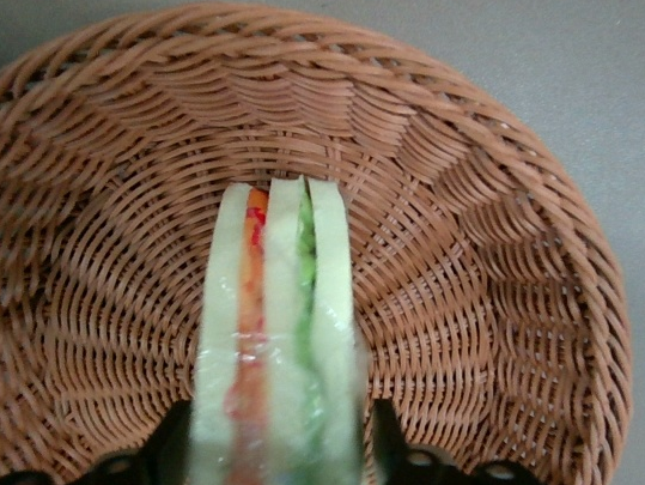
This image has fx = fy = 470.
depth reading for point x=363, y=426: 15.3 cm
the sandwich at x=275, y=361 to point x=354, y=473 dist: 4.3 cm
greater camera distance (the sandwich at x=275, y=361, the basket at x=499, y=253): the basket
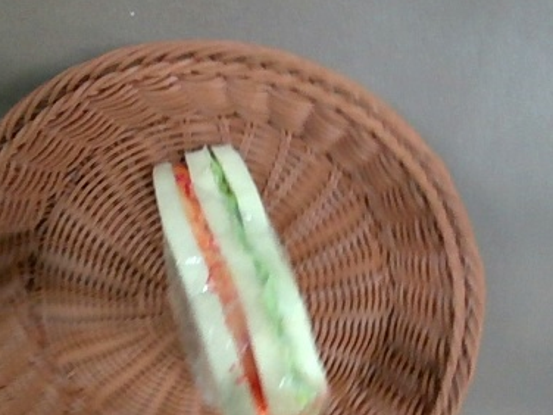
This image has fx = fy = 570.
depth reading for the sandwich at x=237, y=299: 25.1 cm
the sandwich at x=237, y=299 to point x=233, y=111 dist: 10.3 cm
